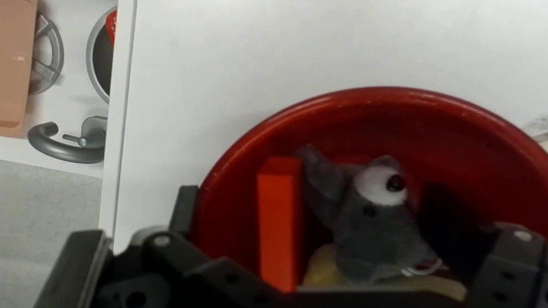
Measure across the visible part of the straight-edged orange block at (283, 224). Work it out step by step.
True size: about 1.9 cm
Opposite edges: (257, 224), (300, 224)
Apparent size = 300 - 257 = 43 px
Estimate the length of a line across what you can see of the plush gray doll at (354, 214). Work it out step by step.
True size: about 3.8 cm
Opposite edges: (326, 227), (408, 192)
Apparent size = sqrt((408 - 326)^2 + (227 - 192)^2) = 89 px
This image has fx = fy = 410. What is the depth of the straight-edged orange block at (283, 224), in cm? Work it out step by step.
Distance = focal length * true size / apparent size = 410 * 1.9 / 43 = 18.1 cm
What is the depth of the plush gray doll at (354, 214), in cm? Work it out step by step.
Distance = focal length * true size / apparent size = 410 * 3.8 / 89 = 17.5 cm
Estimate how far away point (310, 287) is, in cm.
9.7
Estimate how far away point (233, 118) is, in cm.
21.4
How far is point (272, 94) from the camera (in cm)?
20.9
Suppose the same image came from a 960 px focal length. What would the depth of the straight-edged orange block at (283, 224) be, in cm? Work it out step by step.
Distance = focal length * true size / apparent size = 960 * 1.9 / 43 = 42.4 cm
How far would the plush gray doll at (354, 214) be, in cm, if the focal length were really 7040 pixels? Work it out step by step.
Distance = focal length * true size / apparent size = 7040 * 3.8 / 89 = 300.6 cm
